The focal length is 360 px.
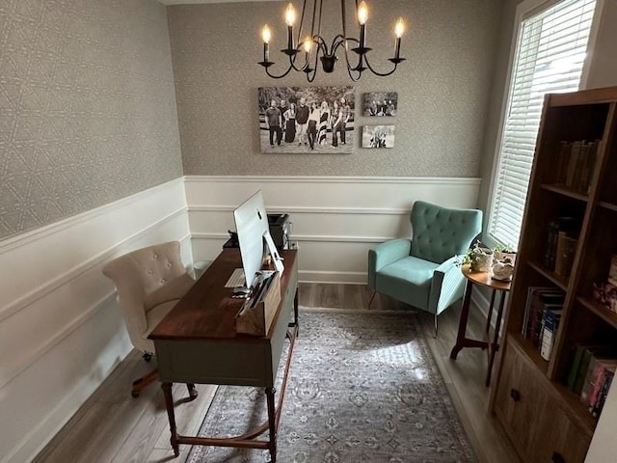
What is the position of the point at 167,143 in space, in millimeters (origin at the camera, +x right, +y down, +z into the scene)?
(-1289, -805, 3246)

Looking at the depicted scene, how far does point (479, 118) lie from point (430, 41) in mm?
800

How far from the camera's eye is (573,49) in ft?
6.85

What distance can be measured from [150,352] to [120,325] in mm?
560

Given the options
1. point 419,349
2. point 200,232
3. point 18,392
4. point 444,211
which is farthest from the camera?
point 200,232

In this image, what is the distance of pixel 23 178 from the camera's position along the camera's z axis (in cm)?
175

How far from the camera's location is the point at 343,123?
3312mm

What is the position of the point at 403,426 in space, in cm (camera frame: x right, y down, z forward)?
(54, 112, 203)

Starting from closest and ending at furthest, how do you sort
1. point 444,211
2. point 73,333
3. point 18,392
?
point 18,392
point 73,333
point 444,211

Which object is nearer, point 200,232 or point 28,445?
point 28,445

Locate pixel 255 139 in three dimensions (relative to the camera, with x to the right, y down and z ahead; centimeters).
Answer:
(-51, -89, 345)

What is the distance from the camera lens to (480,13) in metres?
2.98

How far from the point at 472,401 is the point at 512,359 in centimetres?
51

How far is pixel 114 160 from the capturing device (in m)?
2.47

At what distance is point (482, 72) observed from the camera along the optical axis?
3.11 m

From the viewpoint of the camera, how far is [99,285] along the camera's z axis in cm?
233

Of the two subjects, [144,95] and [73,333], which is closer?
[73,333]

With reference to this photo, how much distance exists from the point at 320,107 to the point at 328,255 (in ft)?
4.88

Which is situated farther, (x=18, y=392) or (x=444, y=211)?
(x=444, y=211)

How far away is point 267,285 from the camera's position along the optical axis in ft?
5.55

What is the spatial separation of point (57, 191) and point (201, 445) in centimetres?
157

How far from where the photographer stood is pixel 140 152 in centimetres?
280

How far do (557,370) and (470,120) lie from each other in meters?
2.36
